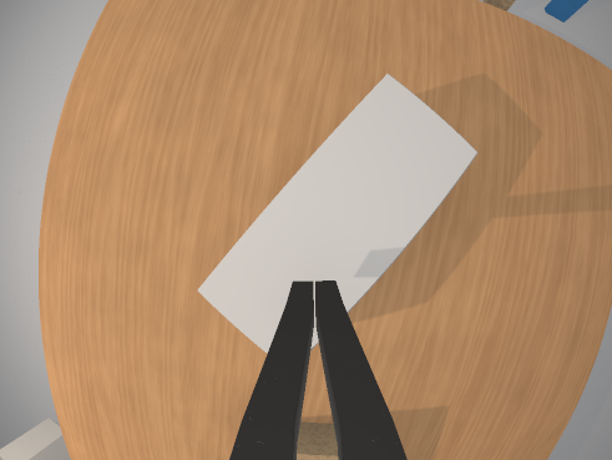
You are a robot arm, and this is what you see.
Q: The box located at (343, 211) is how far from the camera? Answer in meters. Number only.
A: 0.153
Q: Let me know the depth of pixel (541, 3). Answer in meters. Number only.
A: 0.881
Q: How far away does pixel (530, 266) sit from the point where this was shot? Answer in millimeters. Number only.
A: 202
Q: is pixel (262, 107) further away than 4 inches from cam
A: yep
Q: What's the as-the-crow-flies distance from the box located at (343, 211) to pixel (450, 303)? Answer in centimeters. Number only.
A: 12.9
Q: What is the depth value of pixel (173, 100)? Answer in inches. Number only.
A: 8.7
